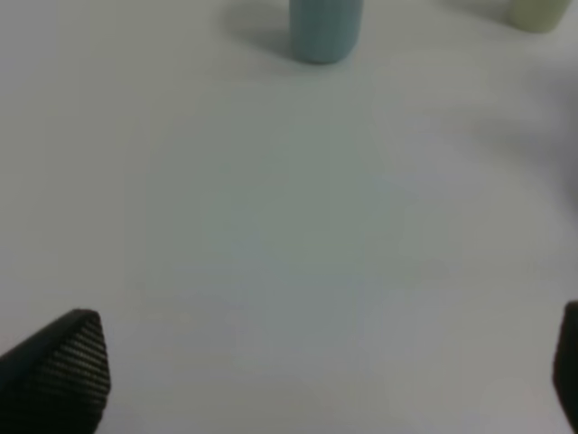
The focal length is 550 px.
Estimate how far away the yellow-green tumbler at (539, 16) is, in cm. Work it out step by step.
Real size ≈ 5.1 cm
Edges: (504, 16), (562, 16)
Size in the image = 562 - 504 = 58 px
Depth = focal length × real size / size in the image = 550 × 5.1 / 58 = 48.4 cm
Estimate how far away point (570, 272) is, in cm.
35.0
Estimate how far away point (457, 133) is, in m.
0.429
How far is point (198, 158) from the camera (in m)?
0.415
